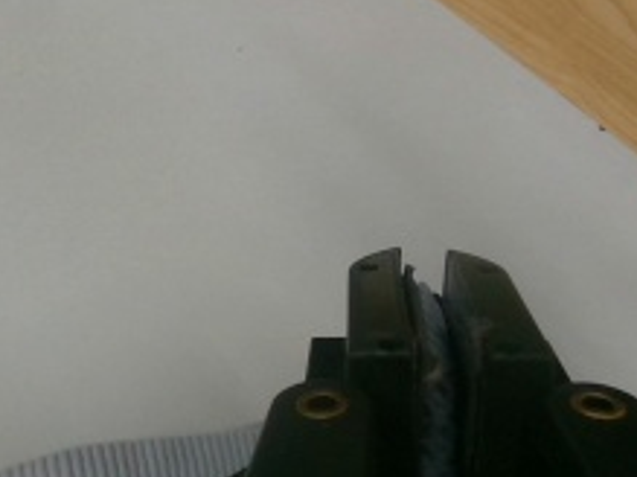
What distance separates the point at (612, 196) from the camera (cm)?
22.0 cm.

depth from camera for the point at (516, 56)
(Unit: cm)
27.9 cm.

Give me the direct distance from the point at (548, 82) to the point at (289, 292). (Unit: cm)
13.4 cm.

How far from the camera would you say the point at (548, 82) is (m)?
0.247 m.

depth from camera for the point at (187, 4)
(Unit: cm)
27.5 cm.

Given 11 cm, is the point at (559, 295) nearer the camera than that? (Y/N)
N.

